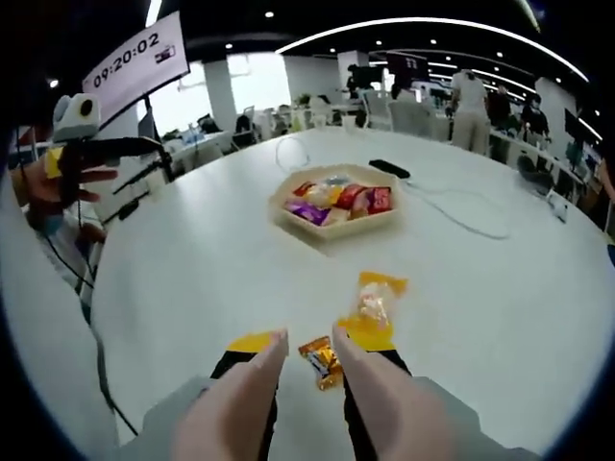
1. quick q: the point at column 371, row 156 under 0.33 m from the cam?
no
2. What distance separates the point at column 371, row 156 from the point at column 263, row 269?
about 0.457 m
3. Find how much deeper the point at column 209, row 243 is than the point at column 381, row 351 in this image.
about 0.242 m
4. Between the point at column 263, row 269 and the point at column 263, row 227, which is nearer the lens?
the point at column 263, row 269
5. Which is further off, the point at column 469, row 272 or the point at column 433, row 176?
the point at column 433, row 176
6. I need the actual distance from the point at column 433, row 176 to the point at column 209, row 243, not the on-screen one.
about 0.488 m
